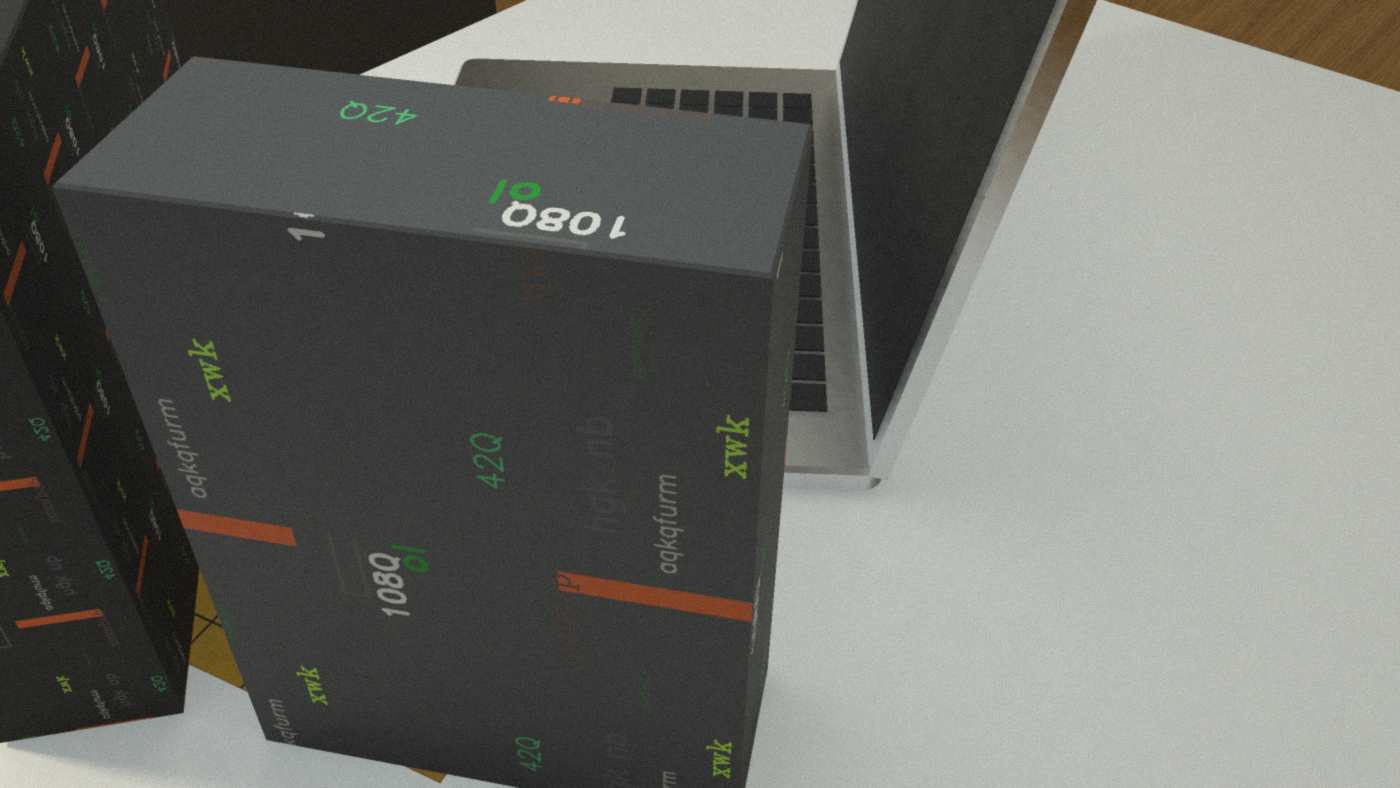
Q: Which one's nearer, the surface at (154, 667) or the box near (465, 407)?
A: the box near (465, 407)
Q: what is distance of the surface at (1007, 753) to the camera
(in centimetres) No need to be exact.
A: 40 cm
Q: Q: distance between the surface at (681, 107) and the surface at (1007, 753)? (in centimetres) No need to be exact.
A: 41 cm
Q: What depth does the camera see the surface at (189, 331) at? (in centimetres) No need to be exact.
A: 28 cm
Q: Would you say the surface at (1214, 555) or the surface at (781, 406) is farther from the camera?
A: the surface at (1214, 555)
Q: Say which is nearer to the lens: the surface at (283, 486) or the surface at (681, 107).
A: the surface at (283, 486)
